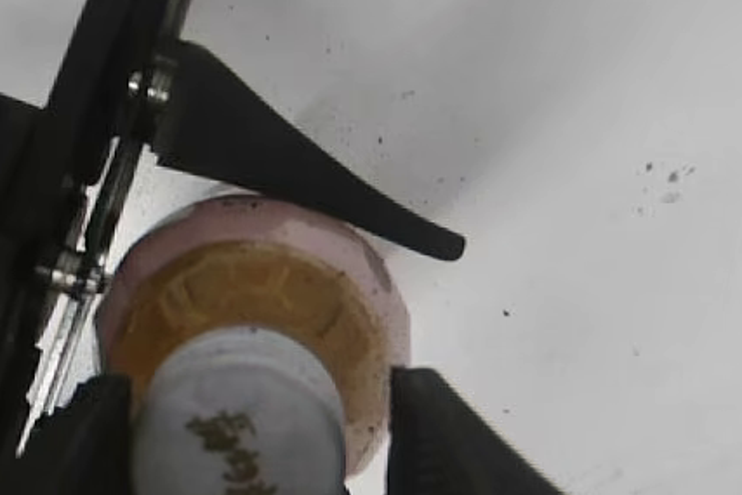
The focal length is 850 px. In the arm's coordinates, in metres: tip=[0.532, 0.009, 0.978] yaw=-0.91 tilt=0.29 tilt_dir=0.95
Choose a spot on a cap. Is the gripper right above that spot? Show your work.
Cap: pixel (235, 468)
Spot straight below the gripper: (262, 438)
Offset right in the image: about -0.003 m
Offset up in the image: about -0.001 m
Image right, in the arm's axes = (cos(yaw), sin(yaw)) = (cos(-0.91), sin(-0.91)) = (0.614, -0.790)
Image up, in the arm's axes = (-sin(yaw), cos(yaw)) = (0.790, 0.614)
Move = offset right * image right + offset up * image up = -0.003 * (0.614, -0.790) + (-0.001) * (0.790, 0.614) = (-0.003, 0.002) m
New position = tip + move = (0.532, 0.009) + (-0.003, 0.002) = (0.529, 0.011) m
Distance to move = sqrt((-0.003)^2 + 0.002^2) = 0.004 m
Lined up (within 0.02 m)? 0.004 < 0.02, so yes
